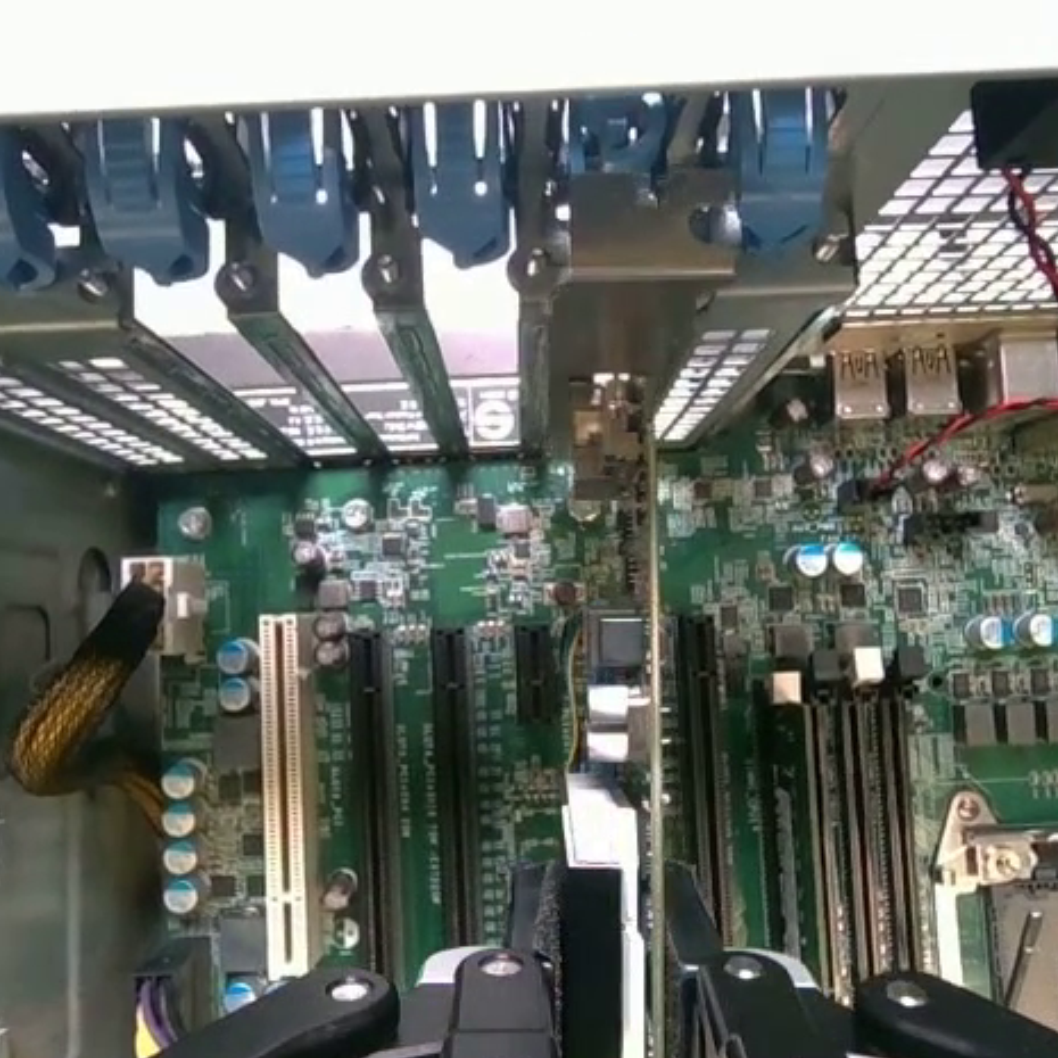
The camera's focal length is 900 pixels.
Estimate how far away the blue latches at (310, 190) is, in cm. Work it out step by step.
Real size: about 1.2 cm
Edge pixels: (255, 200), (349, 184)
Size in pixels = sqrt((349 - 255)^2 + (200 - 184)^2) = 95 px
Distance from the camera = focal length * real size / size in pixels = 900 * 1.2 / 95 = 11.4 cm
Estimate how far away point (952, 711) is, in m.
0.228
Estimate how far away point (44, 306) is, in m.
0.123
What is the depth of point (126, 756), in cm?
21.4
